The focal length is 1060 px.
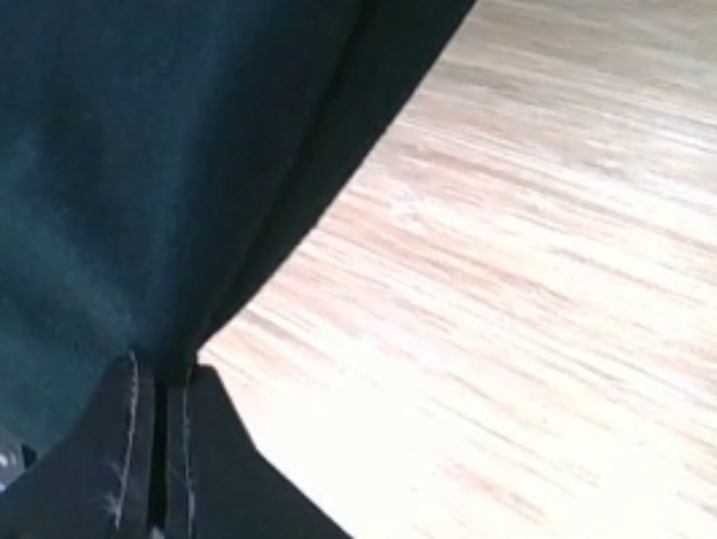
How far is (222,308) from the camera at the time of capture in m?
0.155

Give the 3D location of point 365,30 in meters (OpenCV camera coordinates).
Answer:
(0.001, -0.045, 0.201)

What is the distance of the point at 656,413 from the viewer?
0.863 feet

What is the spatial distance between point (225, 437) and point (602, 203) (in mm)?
164

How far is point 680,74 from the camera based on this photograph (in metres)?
0.228

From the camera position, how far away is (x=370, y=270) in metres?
0.318

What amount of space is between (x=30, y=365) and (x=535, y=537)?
6.71 inches

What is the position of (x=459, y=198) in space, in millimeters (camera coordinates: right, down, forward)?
(25, -19, 283)

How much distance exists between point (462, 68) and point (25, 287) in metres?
0.126

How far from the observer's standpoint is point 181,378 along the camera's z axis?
4.98 inches

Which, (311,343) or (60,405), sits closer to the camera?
(60,405)

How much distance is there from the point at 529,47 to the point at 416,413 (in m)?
0.123

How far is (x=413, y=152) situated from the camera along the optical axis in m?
0.288

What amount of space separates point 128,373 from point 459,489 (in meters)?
0.212

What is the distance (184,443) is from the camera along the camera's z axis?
10.3 cm

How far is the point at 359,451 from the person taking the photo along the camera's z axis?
0.354 meters

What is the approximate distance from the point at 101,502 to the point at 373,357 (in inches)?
9.68

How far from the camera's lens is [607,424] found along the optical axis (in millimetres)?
275

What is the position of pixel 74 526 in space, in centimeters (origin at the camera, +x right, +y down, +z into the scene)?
(-2.2, 2.0, 8.0)
